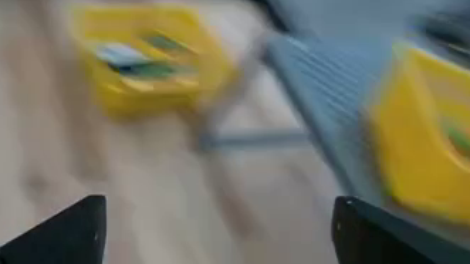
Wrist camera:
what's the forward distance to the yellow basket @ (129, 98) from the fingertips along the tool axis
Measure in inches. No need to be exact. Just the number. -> 14
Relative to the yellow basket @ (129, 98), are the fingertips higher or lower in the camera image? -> lower
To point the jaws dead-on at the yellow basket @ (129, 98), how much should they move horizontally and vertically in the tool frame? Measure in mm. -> left: 59, then down: 71
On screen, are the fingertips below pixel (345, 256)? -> no
